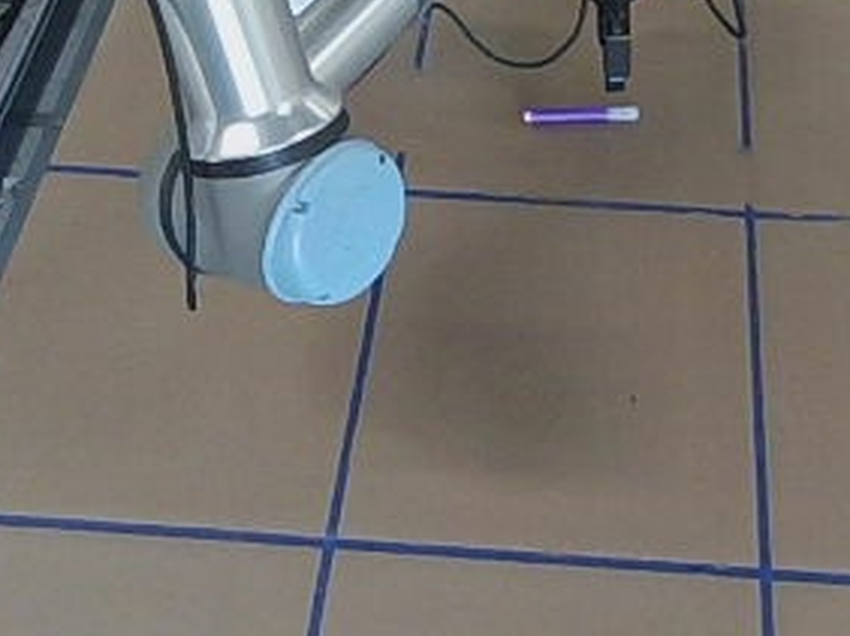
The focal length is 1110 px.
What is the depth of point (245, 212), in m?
0.745
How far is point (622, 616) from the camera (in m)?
0.985
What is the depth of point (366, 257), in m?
0.783
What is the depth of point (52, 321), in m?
1.156
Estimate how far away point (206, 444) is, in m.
1.079
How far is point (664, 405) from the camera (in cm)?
110.4
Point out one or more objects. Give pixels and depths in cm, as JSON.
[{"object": "purple highlighter pen", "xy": [628, 113], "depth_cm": 131.5}]
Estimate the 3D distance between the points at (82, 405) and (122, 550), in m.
0.162
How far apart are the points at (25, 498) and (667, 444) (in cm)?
61.0
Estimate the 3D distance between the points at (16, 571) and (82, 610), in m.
0.077
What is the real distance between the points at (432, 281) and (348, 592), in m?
0.336
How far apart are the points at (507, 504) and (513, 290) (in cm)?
23.7
